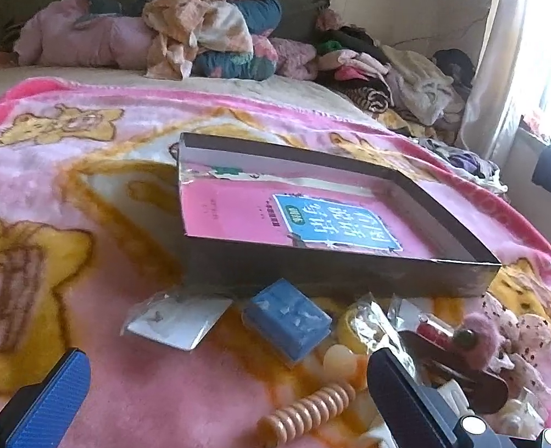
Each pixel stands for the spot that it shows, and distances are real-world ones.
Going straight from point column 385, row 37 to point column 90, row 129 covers 237 cm.
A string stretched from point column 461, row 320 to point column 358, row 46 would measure 180 cm.
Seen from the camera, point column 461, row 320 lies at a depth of 26 cm.
